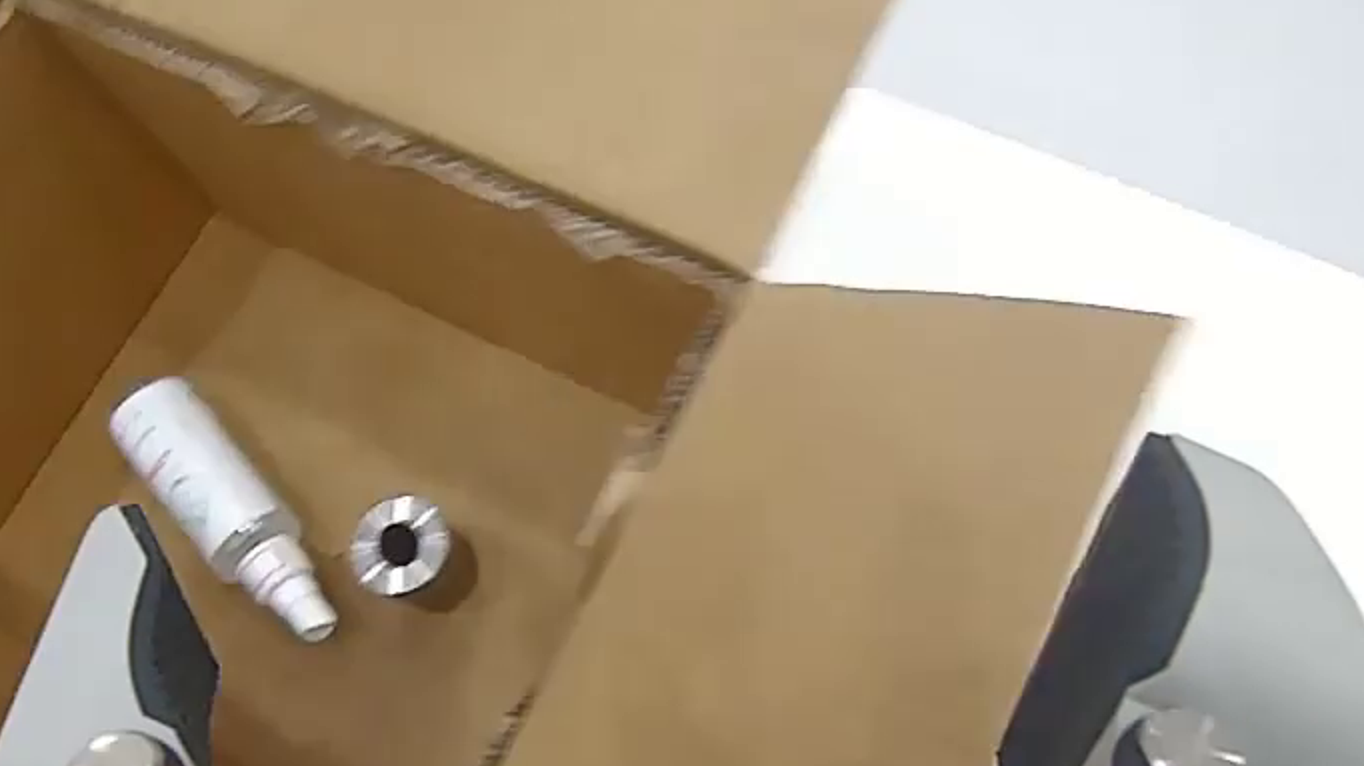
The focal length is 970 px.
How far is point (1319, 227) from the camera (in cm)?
115.4
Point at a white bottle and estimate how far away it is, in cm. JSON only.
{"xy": [165, 427], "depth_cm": 39.9}
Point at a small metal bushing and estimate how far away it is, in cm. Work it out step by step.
Location: (405, 551)
Edge pixels: (398, 601), (431, 502)
Apparent size = √((431 − 398)² + (601 − 502)²) = 104 px
Physical size ≈ 3.8 cm
Distance from the camera = focal length × physical size ÷ apparent size = 970 × 3.8 ÷ 104 = 35.4 cm
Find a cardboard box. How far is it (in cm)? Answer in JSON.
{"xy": [405, 111], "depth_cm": 30.4}
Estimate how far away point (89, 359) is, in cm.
44.1
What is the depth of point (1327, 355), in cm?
42.7
